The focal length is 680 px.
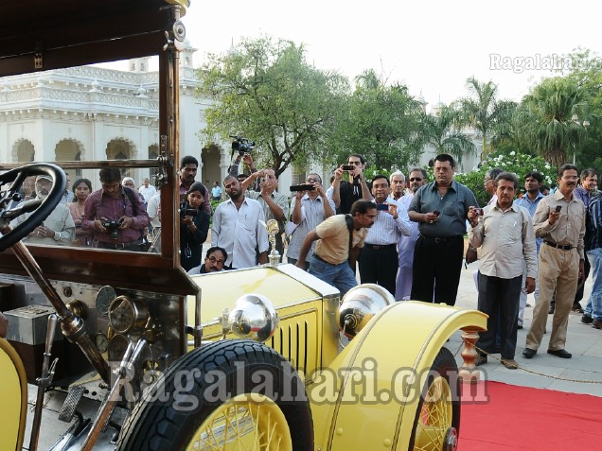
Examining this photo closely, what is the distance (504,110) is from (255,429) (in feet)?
145

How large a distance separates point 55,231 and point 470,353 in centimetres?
366

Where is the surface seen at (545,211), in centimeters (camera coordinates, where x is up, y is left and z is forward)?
(14, -248, 694)

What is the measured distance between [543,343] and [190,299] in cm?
550

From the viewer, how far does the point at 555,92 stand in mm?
38144

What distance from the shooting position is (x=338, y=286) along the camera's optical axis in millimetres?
6323

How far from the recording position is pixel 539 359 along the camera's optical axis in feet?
21.8

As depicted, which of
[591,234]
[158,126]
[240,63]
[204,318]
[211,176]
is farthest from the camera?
[211,176]

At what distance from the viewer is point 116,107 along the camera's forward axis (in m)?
2.65

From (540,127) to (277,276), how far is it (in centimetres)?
3751

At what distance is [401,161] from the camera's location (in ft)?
132

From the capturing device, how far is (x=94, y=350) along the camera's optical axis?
2.43m

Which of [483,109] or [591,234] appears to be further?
[483,109]

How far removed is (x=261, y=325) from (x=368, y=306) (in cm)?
112

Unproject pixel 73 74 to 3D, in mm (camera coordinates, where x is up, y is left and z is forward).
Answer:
(611, 922, 2752)

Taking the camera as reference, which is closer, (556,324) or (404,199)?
(556,324)

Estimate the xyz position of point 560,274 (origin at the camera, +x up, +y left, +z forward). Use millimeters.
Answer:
(-498, -2608, 6831)

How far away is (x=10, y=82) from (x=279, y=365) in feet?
5.48

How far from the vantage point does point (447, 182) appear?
6.63 meters

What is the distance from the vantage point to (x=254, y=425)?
7.31 ft

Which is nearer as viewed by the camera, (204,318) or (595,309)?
(204,318)

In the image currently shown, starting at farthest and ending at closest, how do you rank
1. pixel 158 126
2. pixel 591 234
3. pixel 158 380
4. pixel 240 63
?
pixel 240 63 > pixel 591 234 > pixel 158 126 > pixel 158 380

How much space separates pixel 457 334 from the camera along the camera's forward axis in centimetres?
761
